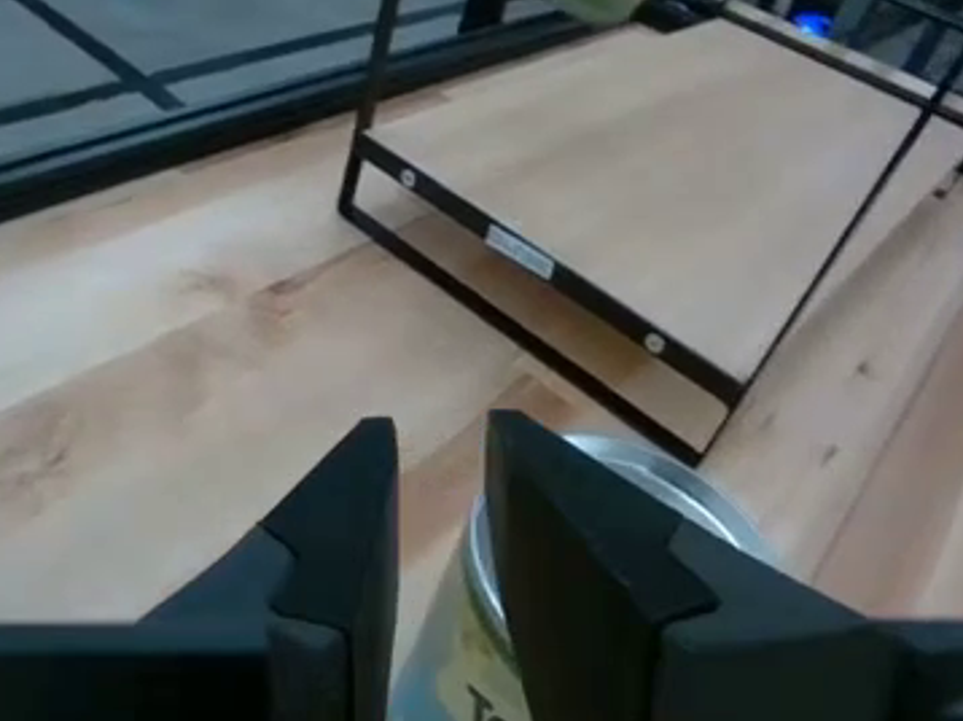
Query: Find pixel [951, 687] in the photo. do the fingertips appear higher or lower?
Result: higher
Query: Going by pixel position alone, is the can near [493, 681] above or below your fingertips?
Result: below
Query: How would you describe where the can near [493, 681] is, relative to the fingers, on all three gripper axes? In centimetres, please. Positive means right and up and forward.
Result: (1.6, -7.1, 3.6)
